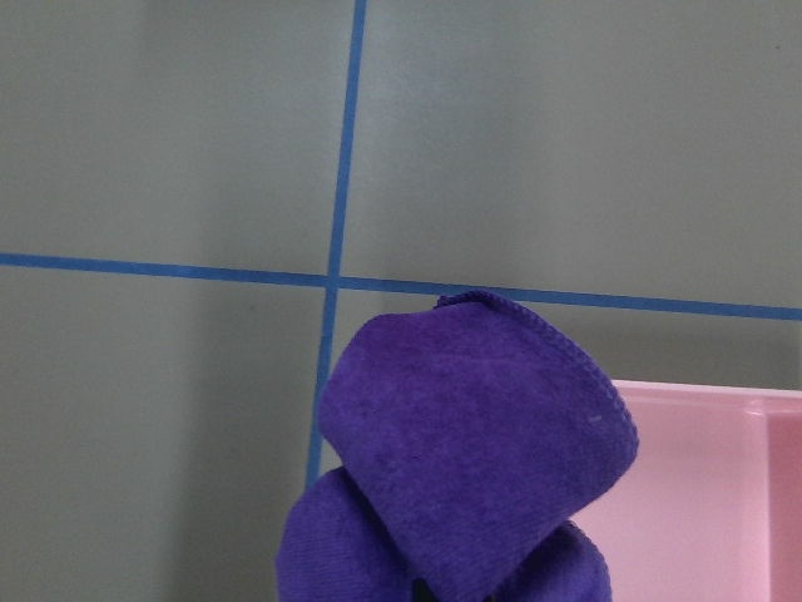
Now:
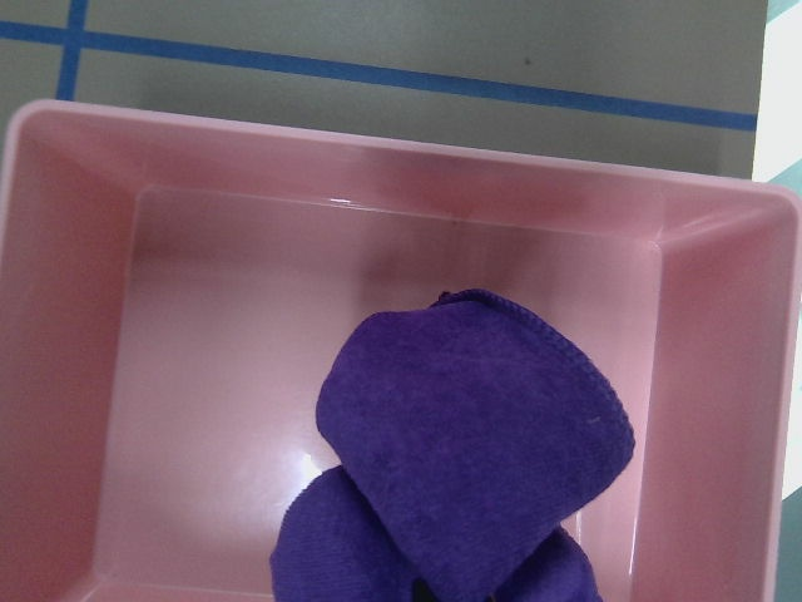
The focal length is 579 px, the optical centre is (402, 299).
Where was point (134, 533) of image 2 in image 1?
out of view
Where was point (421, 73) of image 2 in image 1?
[577, 294]
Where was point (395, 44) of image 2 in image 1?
[556, 275]
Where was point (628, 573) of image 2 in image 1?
out of view
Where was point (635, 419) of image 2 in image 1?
[758, 545]
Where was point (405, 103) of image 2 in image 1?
[567, 316]
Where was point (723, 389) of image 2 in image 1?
out of view
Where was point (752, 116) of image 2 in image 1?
out of view
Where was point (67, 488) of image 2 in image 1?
out of view
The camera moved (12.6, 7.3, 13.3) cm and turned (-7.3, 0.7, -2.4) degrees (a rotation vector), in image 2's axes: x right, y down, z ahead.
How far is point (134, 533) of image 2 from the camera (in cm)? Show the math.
In image 1: out of view, so can't triangulate
Depth: about 31.7 cm
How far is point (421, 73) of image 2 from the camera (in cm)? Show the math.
In image 1: (577, 294)
Lens distortion: small
With the camera's turn undone = (577, 294) rotated by (7.3, -0.7, 2.4) degrees = (572, 227)
Shift in y = 227 - 73 = 154 px
Pixels from centre = 227 - 299 = -72 px
Depth = (focal length * move down - pixels from centre * move ahead) / shift = (579 * 7.3 - (-72) * 13.3) / 154 = (4226.7 - (-957.6)) / 154 = 5184.3 / 154 = 33.7 cm
